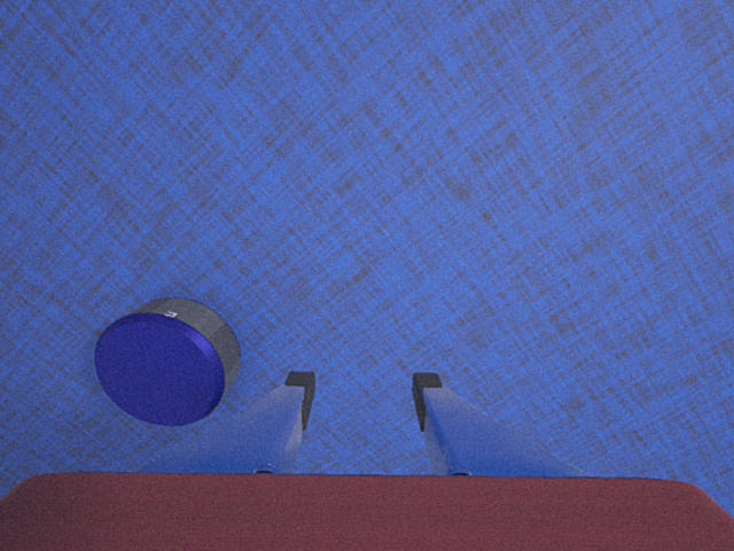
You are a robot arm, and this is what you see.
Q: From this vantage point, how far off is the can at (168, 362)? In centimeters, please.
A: Approximately 20.5 centimeters.
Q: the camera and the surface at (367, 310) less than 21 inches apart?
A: Yes.
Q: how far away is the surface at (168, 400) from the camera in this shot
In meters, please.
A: Estimated at 0.214 meters.
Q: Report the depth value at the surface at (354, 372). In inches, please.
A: Roughly 9.6 inches.
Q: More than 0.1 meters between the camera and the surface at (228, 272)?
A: Yes.
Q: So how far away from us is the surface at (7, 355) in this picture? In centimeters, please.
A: The camera is 24.9 centimeters from the surface at (7, 355).
